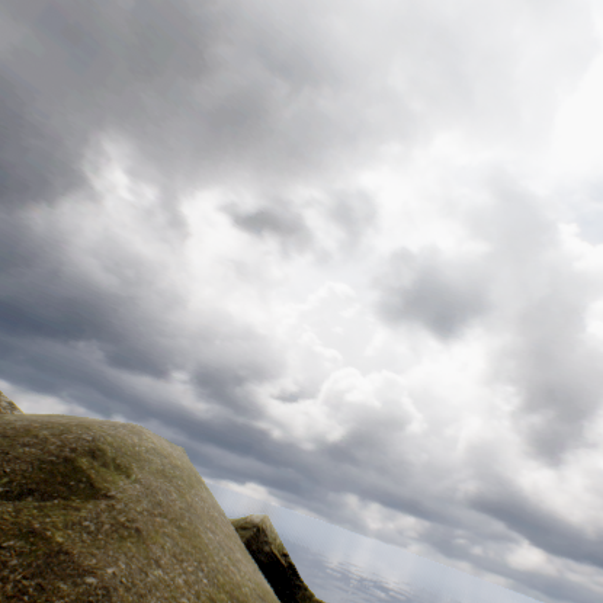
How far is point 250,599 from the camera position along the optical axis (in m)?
7.68

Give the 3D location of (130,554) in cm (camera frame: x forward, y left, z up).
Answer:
(643, 227, -346)

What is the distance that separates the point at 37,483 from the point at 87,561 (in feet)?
5.92

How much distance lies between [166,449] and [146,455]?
117 centimetres

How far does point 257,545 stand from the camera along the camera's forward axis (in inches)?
1075

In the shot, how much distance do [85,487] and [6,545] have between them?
153 centimetres

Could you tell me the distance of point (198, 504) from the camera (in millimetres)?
9149

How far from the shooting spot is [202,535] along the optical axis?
813 cm

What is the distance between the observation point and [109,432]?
30.6 ft

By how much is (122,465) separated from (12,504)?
1839 millimetres

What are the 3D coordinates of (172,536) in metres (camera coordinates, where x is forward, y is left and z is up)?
(7.31, 1.95, -3.69)

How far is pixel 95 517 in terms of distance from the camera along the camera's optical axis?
678cm

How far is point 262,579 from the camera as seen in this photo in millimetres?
9761

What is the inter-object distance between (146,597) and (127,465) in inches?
107

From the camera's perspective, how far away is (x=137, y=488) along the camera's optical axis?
784 centimetres

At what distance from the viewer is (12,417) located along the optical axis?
367 inches

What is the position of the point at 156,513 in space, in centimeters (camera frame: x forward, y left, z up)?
(759, 227, -344)

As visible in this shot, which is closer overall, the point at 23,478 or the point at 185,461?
the point at 23,478

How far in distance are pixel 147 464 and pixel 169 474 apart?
19.8 inches
